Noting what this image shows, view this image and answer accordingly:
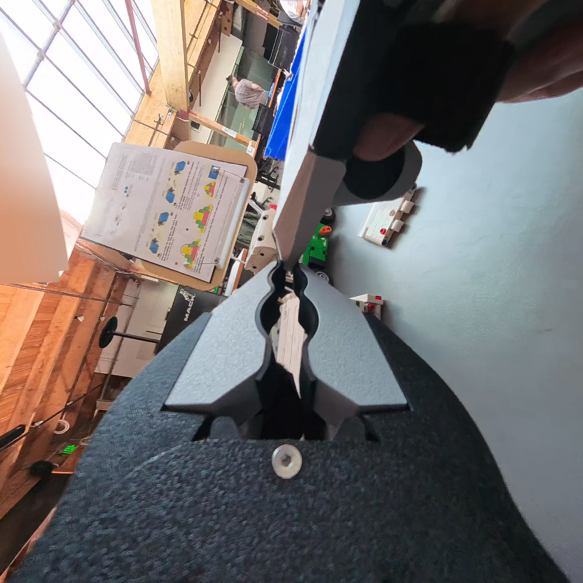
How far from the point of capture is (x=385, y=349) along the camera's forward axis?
0.081 meters

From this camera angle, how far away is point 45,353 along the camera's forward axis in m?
4.545

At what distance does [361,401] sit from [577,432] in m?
0.087

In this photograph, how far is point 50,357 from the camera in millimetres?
4579

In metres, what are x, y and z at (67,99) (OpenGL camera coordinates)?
(-4.241, 3.632, -4.626)

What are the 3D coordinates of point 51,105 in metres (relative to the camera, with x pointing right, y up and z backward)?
(-4.313, 3.347, -4.395)

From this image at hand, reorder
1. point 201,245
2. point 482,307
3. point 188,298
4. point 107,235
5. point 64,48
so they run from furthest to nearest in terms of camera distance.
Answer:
point 64,48
point 107,235
point 201,245
point 188,298
point 482,307

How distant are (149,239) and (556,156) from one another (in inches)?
27.37

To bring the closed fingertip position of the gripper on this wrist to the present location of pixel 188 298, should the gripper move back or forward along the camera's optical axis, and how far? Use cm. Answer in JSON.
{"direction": "forward", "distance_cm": 34.2}

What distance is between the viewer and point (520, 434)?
10.0 centimetres

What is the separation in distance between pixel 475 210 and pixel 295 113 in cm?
11.9

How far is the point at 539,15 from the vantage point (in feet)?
0.244

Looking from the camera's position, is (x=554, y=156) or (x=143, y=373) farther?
(x=554, y=156)

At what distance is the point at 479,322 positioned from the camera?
0.416ft

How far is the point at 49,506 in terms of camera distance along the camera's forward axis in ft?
14.402

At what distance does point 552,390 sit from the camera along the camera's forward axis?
95 mm

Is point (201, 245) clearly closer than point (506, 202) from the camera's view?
No

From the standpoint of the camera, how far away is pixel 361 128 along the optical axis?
74 mm

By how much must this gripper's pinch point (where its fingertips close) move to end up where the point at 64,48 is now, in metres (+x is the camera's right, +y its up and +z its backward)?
(-4.044, 4.316, -4.205)

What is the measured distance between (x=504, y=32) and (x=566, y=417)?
0.413 ft

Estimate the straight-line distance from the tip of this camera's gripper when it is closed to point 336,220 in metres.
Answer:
0.209

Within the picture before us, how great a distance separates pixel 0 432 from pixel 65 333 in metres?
1.656

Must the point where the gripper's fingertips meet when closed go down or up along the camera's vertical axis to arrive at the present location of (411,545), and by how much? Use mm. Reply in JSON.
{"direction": "down", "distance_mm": 56}

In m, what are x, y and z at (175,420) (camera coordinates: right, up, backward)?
(-0.029, -0.032, -0.061)

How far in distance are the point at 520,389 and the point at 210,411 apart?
0.126 meters

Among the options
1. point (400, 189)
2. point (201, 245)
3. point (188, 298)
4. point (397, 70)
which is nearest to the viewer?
point (397, 70)

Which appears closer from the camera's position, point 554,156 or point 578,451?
point 578,451
